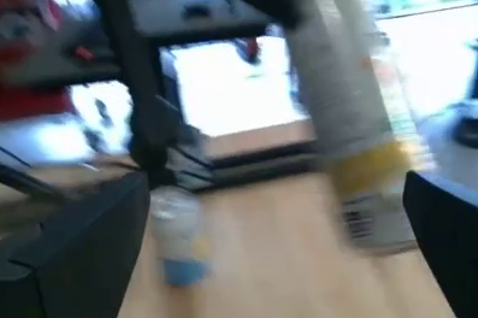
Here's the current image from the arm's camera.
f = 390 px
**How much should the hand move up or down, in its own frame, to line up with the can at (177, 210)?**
209 mm down.

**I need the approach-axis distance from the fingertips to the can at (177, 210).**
Around 305 mm.

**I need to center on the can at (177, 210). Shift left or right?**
Left.

